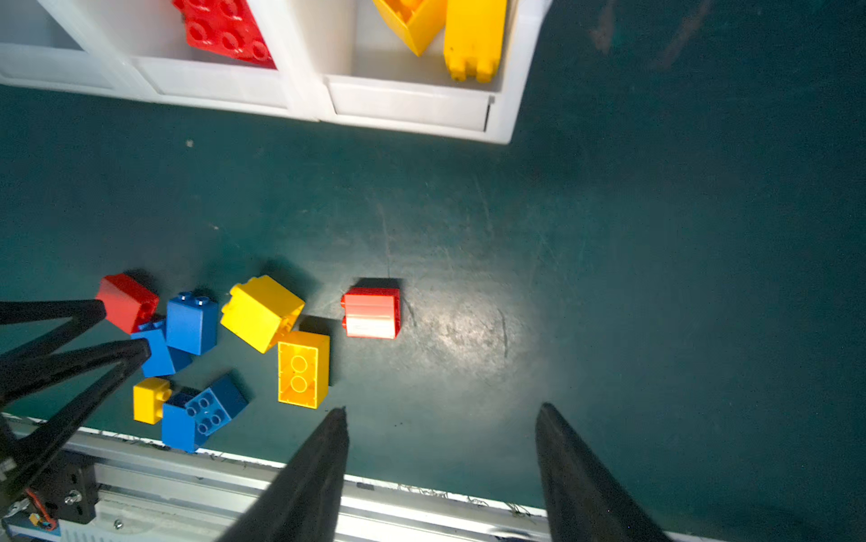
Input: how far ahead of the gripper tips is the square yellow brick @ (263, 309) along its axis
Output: 118 mm
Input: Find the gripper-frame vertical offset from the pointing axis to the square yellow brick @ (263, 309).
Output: down by 44 mm
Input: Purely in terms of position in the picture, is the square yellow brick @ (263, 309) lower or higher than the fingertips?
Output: higher
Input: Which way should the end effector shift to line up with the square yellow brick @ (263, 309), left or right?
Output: left
